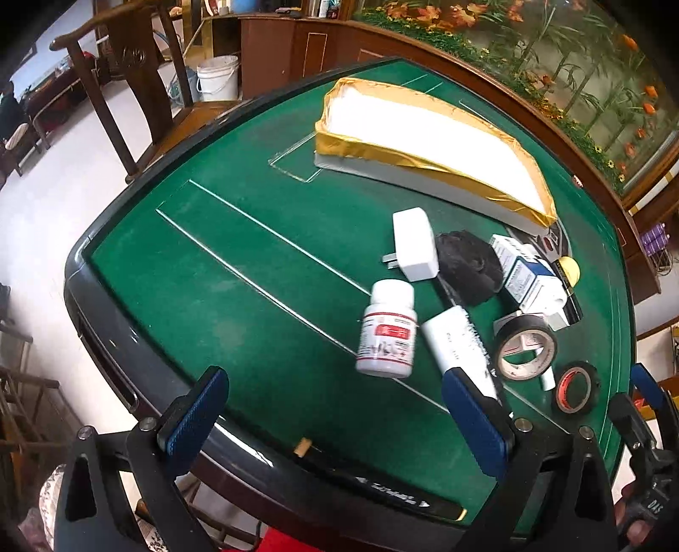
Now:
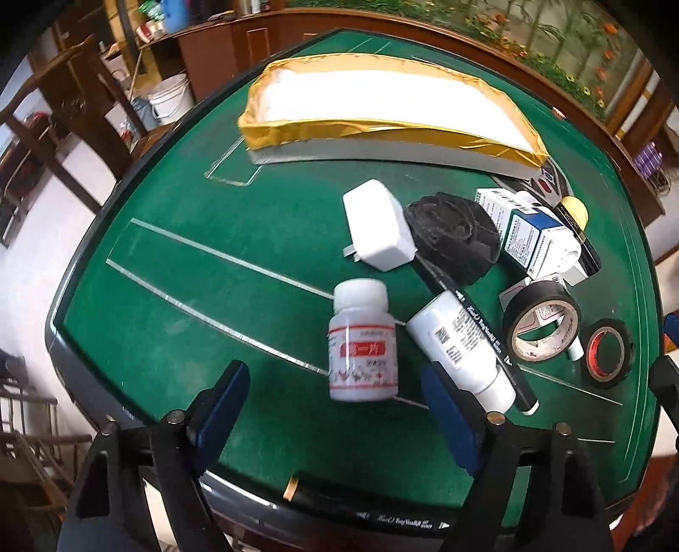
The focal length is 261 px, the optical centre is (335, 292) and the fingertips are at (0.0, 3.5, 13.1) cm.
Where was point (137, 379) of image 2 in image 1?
[167, 324]
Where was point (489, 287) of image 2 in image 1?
[487, 312]
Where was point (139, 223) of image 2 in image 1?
[197, 185]
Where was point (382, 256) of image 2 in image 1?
[414, 268]
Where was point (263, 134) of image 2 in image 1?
[334, 144]
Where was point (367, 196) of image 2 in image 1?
[413, 219]
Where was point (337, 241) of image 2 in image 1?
[378, 248]
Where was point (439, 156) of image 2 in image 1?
[468, 201]
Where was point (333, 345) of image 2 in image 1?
[370, 325]
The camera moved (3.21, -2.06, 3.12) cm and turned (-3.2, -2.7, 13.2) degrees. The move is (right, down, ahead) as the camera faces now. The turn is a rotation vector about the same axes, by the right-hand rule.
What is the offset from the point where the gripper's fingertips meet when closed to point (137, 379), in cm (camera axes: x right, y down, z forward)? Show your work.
Match in image 1: (167, 324)
Lens distortion: too large to triangulate
Depth: about 13.8 cm
Right of the camera: about -14.1 cm
Down from the camera: about 6.1 cm
Offset = (right, down, depth) - fingertips = (-14.1, 6.1, 13.8) - (0.0, 3.5, 13.1) = (-14.1, 2.6, 0.7) cm
Between the fingers? no
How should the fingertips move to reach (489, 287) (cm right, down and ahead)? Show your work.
Match in image 1: (487, 312)
Lens distortion: large, but it mostly cancels out here
With the camera's turn undone = (487, 312) rotated by (3.2, 2.7, -13.2) degrees = (503, 260)
Parallax in y = 260 - 287 = -27 px
Pixels from centre = 260 - 292 = -32 px
Depth = (focal length * move down - pixels from centre * move ahead) / parallax = (261 * (-2.06) - (-32) * 3.12) / (-27) = (-537.66 - (-99.84)) / (-27) = -437.82 / (-27) = 16.2 cm
Right of the camera: about 10.9 cm
Down from the camera: about -0.4 cm
Offset = (right, down, depth) - fingertips = (10.9, -0.4, 16.2) - (0.0, 3.5, 13.1) = (10.9, -3.9, 3.1) cm
Between the fingers? no
